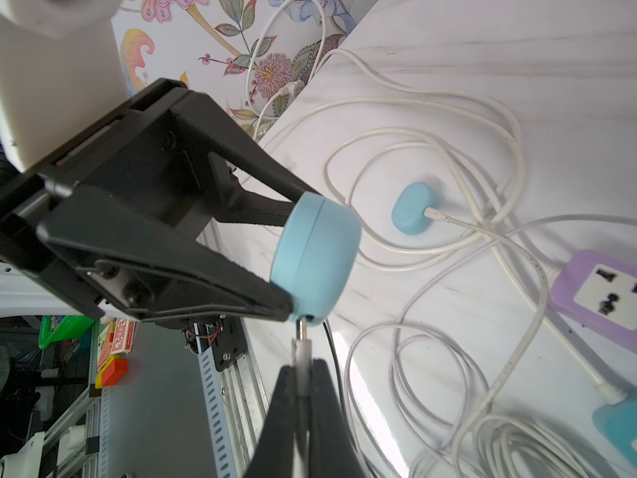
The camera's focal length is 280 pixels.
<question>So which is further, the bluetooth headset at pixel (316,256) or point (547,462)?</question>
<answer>Point (547,462)</answer>
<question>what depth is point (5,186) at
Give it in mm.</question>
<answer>~82 mm</answer>
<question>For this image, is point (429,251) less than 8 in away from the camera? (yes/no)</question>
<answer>No</answer>
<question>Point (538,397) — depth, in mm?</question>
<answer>~256 mm</answer>
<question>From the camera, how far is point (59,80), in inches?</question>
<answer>~3.3 in</answer>
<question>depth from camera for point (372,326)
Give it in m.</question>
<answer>~0.345 m</answer>
